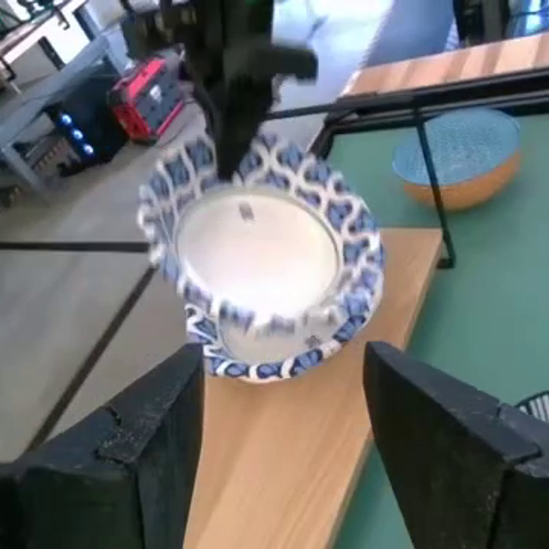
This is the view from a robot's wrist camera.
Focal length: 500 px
1. In gripper-forward terms, how far away is the bowl located at <261, 261> from the tips?
[1] 28.9 centimetres
[2] 117.4 centimetres
[3] 73.6 centimetres
[4] 46.1 centimetres
1
